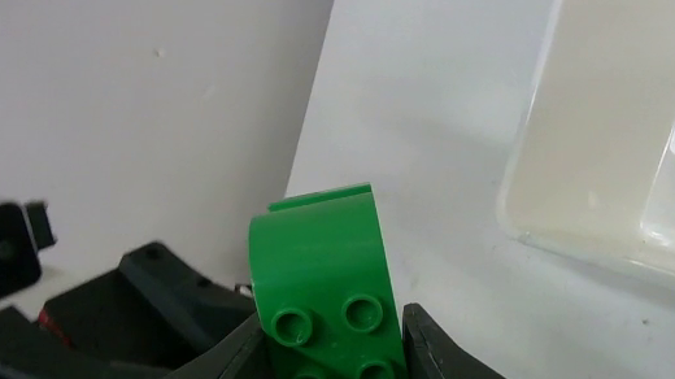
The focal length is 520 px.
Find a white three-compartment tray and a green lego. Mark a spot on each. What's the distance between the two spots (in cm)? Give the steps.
White three-compartment tray: at (640, 173), depth ≈ 25.2 cm
Green lego: at (323, 296), depth ≈ 12.3 cm
Difference in the image plane ≈ 15.5 cm
Depth difference = 25.2 − 12.3 = 12.9 cm
Straight-line distance = √(difference in the image plane² + depth difference²) = √(15.5² + 12.9²) = 20.2 cm
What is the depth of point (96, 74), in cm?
55.8
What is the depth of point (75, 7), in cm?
52.7
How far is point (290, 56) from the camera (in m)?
0.655
